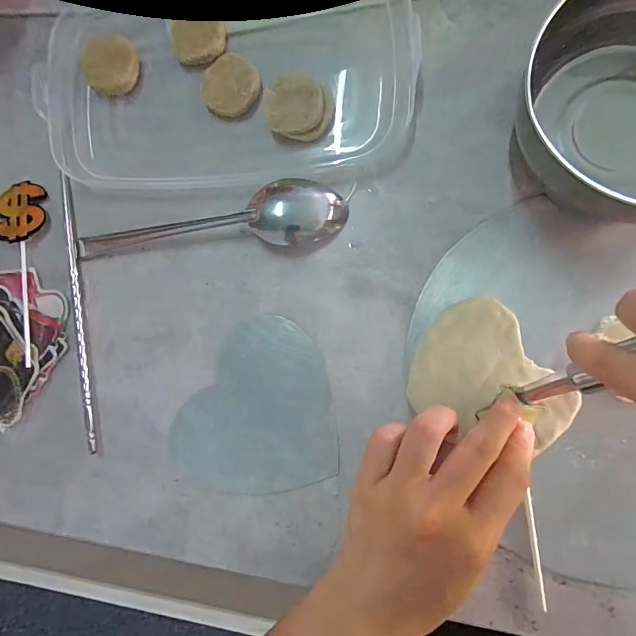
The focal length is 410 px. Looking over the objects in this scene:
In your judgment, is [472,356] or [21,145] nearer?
[472,356]

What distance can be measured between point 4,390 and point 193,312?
135 mm

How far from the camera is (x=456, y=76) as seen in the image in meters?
0.251

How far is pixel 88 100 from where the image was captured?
0.278m

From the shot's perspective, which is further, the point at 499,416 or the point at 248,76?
the point at 248,76

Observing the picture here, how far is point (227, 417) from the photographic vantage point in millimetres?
252

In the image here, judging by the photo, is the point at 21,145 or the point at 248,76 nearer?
the point at 248,76

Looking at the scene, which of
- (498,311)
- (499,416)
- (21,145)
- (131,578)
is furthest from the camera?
(131,578)

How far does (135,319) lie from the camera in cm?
26.6

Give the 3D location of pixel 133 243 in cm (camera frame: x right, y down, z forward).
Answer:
(-12.4, -5.0, 27.3)

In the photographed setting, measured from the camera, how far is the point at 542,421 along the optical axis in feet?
0.729

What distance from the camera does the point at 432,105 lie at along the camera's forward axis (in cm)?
25.1

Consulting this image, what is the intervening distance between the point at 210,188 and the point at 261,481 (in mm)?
188

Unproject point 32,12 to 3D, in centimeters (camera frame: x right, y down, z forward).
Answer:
(-21.4, -22.8, 30.5)

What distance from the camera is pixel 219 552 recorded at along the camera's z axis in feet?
0.789

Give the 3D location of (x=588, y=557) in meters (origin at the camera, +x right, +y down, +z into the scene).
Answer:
(0.142, 0.126, 0.215)

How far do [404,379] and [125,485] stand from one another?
0.612 ft

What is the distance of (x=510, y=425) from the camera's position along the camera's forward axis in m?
0.202

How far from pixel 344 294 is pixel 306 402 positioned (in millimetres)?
69

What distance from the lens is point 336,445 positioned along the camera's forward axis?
0.237m

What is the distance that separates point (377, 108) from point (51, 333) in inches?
10.02

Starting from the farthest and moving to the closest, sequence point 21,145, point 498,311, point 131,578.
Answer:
point 131,578 → point 21,145 → point 498,311

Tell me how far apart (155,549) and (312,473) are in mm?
109
